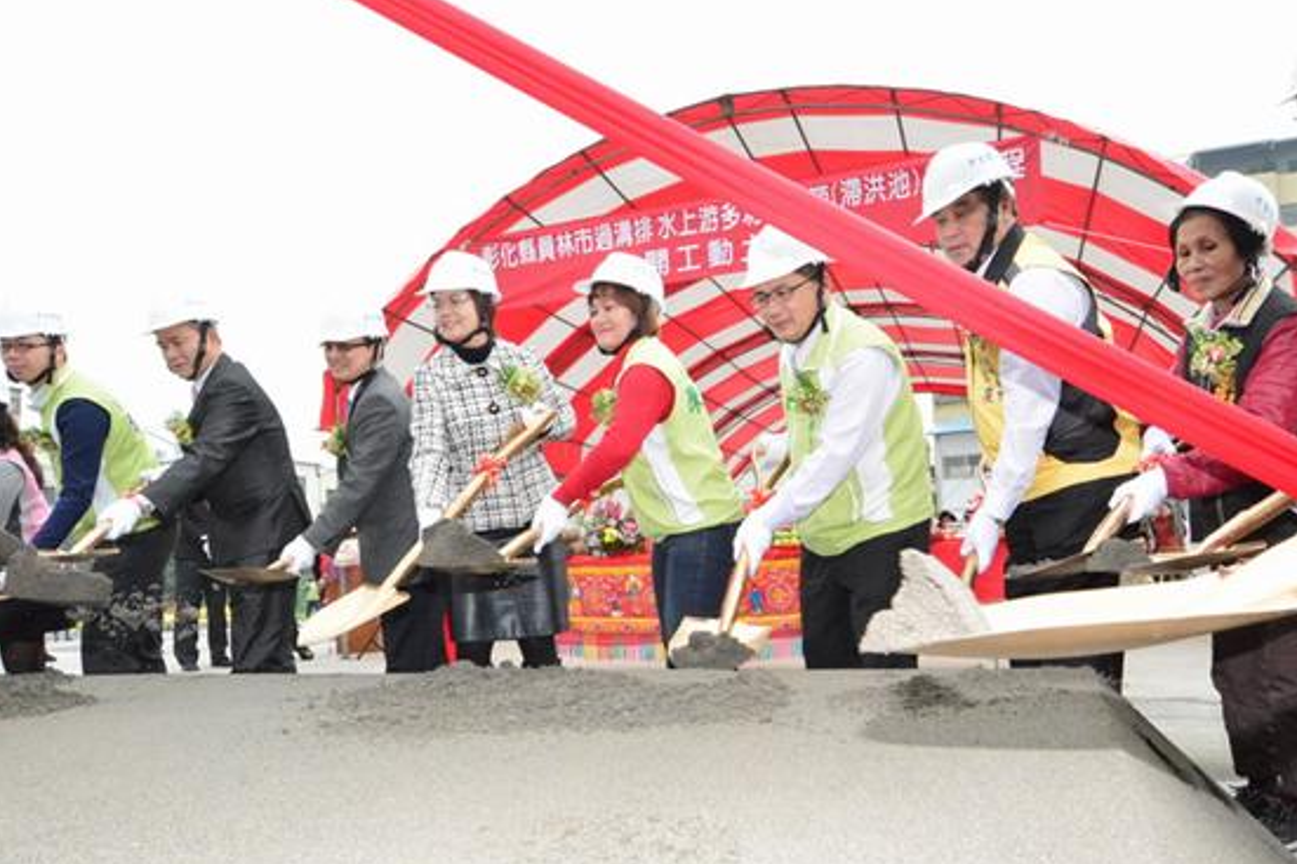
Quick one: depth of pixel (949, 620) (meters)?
1.88
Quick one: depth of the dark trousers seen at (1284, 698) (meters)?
2.86
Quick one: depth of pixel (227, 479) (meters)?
3.80
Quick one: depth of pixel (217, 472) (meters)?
3.71
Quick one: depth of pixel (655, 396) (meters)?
3.40
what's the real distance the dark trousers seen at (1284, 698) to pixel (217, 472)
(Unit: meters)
2.84
